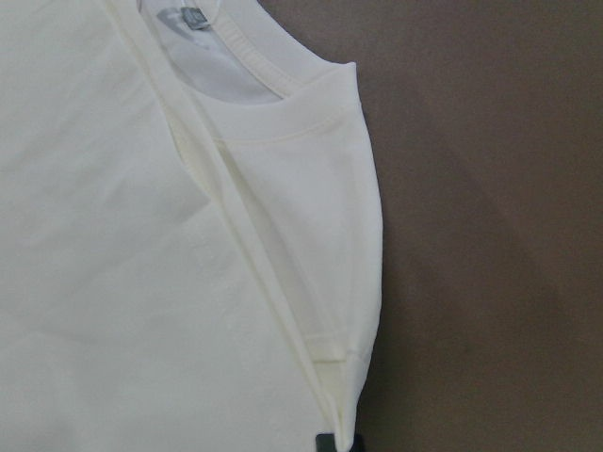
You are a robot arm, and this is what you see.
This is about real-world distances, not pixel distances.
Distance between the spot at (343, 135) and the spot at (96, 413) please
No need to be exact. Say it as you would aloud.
eighteen centimetres
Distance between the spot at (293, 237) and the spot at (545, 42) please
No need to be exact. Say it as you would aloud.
sixteen centimetres
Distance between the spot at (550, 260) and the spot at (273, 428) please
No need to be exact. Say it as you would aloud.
fifteen centimetres
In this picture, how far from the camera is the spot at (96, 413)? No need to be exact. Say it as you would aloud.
twenty-one centimetres
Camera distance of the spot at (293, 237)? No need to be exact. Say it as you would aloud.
twenty-one centimetres
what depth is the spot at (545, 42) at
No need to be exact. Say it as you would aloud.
twenty-two centimetres
